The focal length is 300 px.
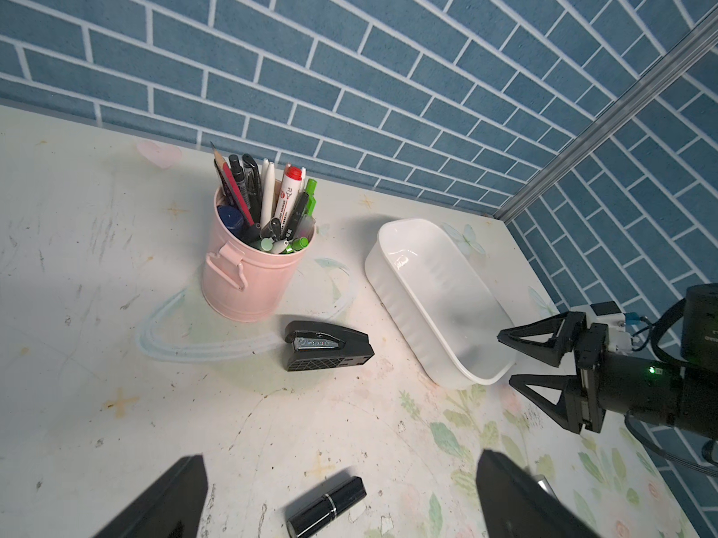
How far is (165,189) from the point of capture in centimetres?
37.2

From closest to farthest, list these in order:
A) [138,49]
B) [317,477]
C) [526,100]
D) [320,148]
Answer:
[317,477], [138,49], [320,148], [526,100]

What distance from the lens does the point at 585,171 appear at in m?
0.735

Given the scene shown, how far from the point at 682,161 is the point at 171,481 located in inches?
34.45

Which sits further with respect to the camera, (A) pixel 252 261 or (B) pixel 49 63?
(B) pixel 49 63

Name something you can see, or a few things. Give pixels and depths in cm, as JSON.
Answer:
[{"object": "black lipstick", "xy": [325, 506], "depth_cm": 25.5}, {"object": "tabletop", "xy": [59, 279], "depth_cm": 26.2}]

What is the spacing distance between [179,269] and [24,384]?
151 millimetres

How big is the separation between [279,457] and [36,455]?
0.181m

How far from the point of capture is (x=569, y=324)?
13.00 inches

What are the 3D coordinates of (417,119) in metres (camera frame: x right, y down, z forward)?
(0.101, -0.245, 0.560)

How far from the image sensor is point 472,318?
0.534m

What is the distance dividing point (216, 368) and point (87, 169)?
0.270 m

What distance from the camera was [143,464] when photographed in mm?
221

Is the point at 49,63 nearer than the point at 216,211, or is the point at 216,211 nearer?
the point at 216,211

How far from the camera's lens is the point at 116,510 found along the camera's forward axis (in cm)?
19.9

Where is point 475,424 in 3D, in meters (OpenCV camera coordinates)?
(0.157, 0.200, 0.410)

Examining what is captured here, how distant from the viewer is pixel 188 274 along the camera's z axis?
32.6 cm

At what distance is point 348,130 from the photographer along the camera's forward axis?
533 mm
